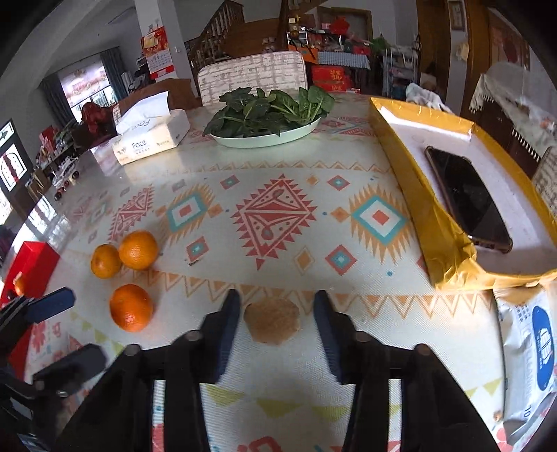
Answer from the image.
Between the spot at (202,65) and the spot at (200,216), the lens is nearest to the spot at (200,216).
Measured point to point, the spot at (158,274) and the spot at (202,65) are 353.6cm apart.
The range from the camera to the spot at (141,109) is 28.1cm.
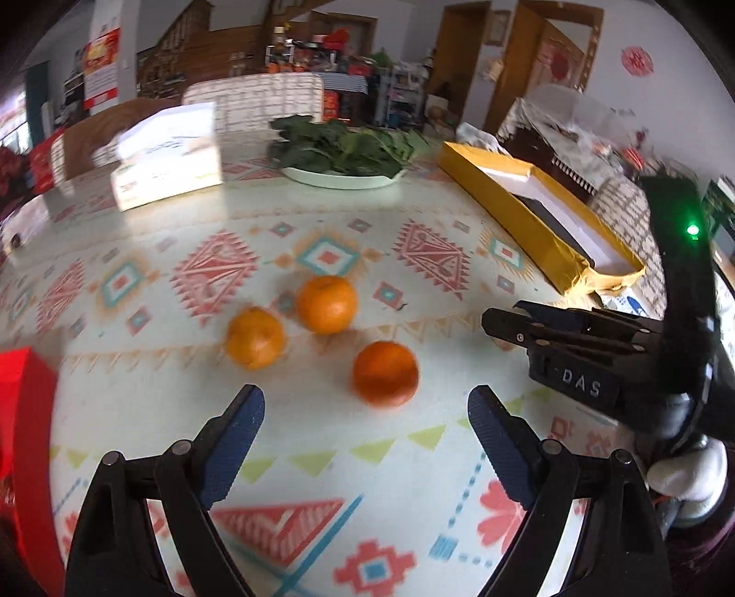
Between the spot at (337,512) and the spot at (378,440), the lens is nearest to the spot at (337,512).
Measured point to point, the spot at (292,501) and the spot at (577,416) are 19.1cm apart.
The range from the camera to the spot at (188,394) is 13.0cm.
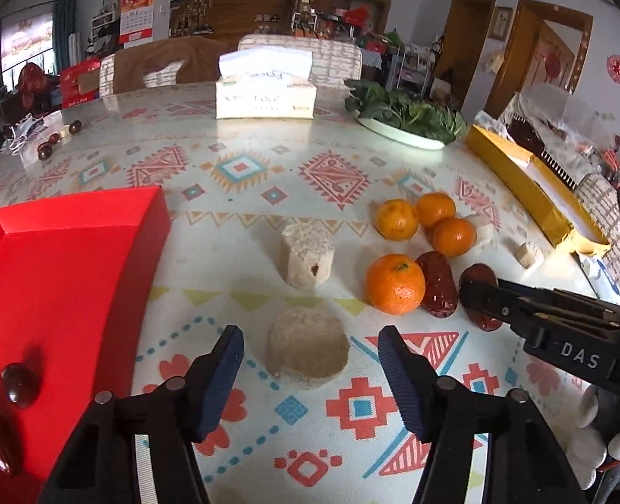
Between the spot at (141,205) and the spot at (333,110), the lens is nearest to the spot at (141,205).
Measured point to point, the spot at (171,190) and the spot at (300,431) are 20.9cm apart.
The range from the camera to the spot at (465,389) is 6.6cm.
